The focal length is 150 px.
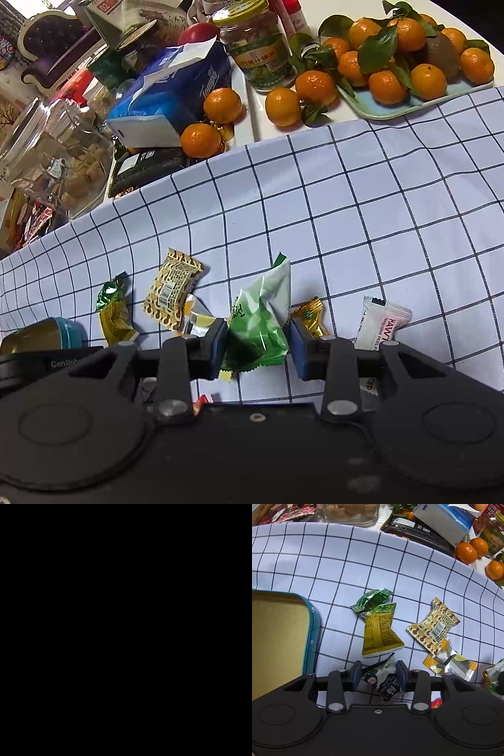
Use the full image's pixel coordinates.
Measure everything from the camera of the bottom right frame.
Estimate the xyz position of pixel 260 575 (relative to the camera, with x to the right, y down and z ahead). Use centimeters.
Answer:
(-20.7, -9.6, 17.8)

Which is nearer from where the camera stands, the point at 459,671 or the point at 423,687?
the point at 423,687

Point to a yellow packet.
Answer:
[379, 630]

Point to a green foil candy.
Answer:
[372,599]

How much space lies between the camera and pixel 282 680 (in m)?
0.165

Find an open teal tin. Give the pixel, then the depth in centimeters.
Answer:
(313, 635), 15.8 centimeters

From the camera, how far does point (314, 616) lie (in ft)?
0.524

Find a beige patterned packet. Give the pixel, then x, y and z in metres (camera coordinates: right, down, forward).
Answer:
(433, 624), at (0.073, -0.007, 0.179)

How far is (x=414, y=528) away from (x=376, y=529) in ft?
0.230

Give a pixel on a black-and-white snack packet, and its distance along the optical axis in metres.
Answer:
[386,685], 0.152 metres

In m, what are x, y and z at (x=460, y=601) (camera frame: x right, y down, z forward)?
(0.139, -0.047, 0.213)

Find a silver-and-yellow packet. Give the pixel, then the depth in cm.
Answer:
(449,661), 17.3 cm

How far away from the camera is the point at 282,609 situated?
184 millimetres

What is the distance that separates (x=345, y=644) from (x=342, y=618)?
36 mm

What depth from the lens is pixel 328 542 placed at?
0.182 m

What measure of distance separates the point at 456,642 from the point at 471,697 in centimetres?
15.8

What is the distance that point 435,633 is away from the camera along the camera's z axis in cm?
17.9

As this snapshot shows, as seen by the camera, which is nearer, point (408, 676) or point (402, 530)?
point (408, 676)

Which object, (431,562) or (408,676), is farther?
(431,562)

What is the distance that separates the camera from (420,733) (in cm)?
4.4

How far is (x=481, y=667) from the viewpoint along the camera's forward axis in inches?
7.57

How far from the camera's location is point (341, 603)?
197 millimetres

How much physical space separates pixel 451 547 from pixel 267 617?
1.115 feet
